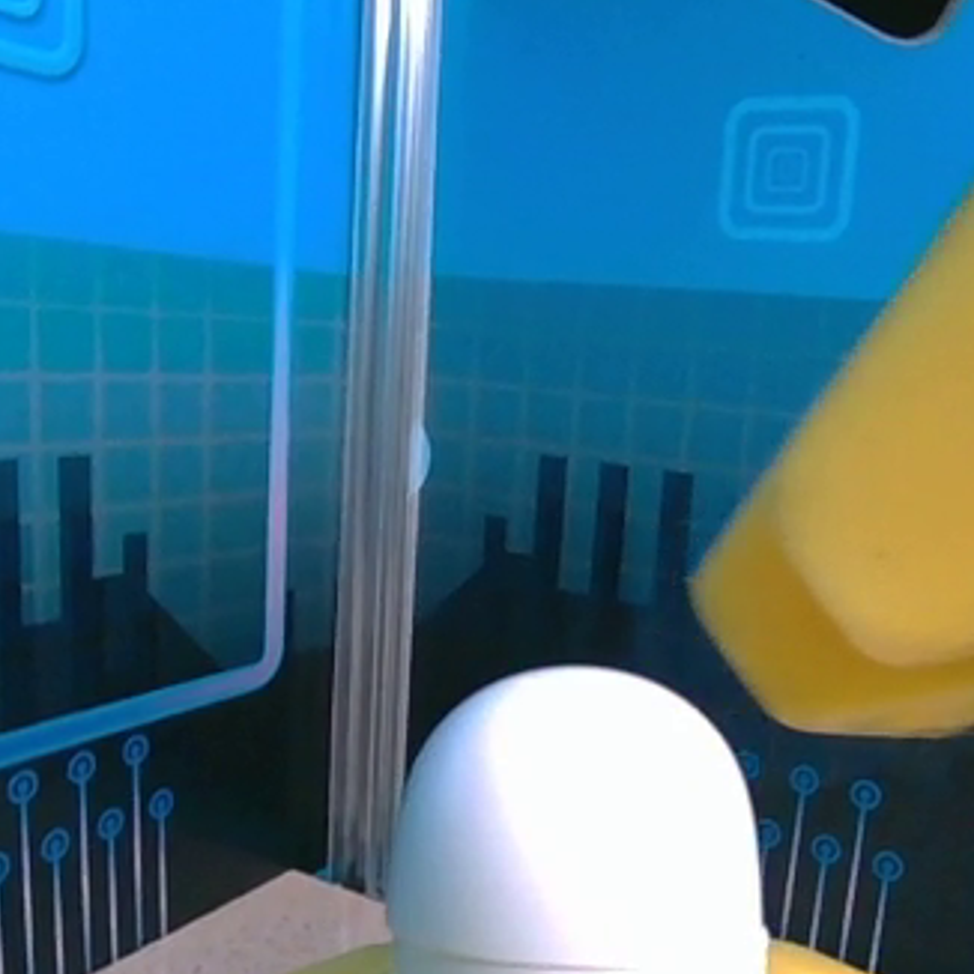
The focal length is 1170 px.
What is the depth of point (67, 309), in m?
0.578
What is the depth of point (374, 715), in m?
0.809
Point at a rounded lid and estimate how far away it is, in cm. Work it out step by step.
Location: (578, 814)
Endpoints: (401, 817), (754, 817)
Apparent size = 754 - 401 = 353 px
True size ~ 1.9 cm
Distance from the camera = focal length * true size / apparent size = 1170 * 1.9 / 353 = 6.3 cm
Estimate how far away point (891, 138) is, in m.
0.607
